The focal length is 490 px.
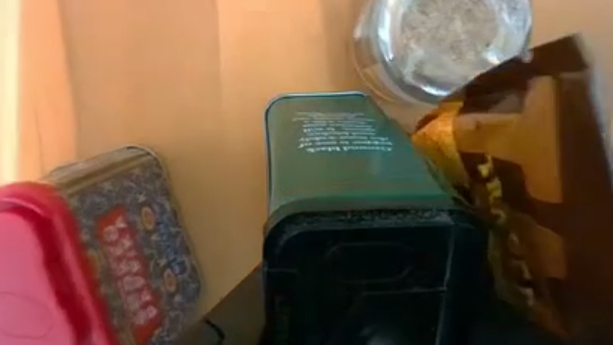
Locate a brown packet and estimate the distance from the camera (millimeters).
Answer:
(534, 202), 78 millimeters

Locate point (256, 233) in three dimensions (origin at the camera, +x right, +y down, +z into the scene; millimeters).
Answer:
(-19, 24, 185)

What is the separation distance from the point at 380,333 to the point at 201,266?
5.01 inches

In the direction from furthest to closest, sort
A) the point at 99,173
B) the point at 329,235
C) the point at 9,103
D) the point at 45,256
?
the point at 9,103 > the point at 99,173 > the point at 45,256 > the point at 329,235

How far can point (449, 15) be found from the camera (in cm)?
12.0

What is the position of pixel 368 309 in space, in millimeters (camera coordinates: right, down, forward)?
(9, 20, 69)

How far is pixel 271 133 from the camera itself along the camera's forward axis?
0.108m

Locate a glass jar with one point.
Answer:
[444,9]

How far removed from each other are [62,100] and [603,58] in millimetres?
197

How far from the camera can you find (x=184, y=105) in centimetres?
17.7

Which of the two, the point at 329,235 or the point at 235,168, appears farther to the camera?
the point at 235,168

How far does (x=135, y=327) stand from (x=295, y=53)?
0.106 meters

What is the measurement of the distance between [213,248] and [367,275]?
0.127m

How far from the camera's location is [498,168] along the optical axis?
0.284 feet

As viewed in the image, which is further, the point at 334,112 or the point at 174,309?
the point at 174,309

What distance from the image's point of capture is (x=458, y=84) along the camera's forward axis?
12.1cm

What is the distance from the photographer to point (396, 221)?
0.065 m

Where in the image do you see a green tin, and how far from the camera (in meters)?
(338, 150), 0.090 meters

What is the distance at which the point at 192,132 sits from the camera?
0.179 m

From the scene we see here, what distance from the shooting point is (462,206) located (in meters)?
0.068
